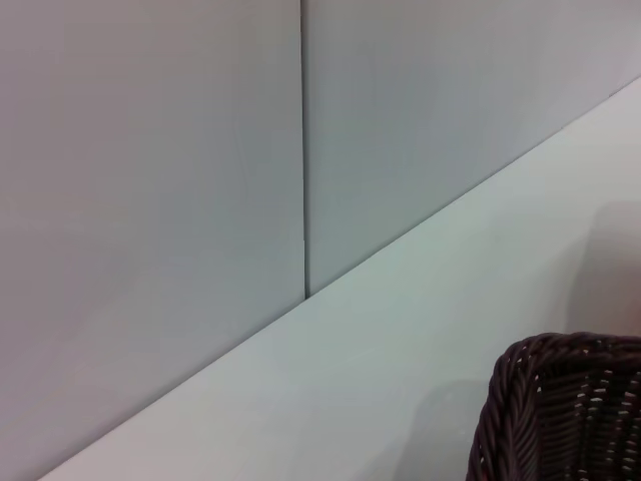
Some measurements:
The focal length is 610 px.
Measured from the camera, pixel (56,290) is 0.31 m away.
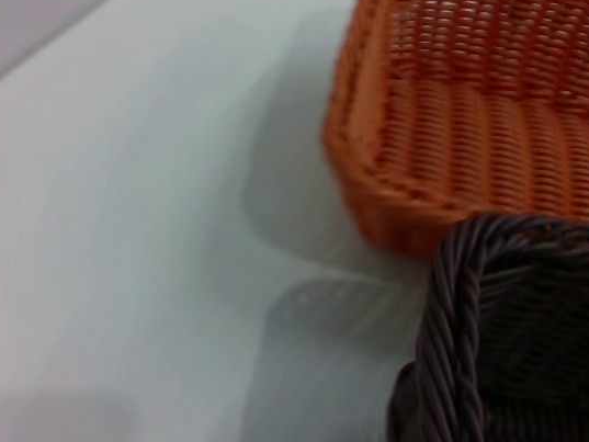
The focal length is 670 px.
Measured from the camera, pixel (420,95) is 0.44 m away.
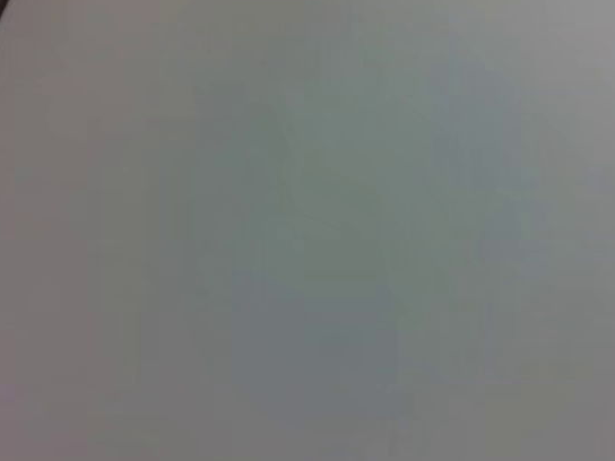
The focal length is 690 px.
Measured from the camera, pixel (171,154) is 0.32 m away.
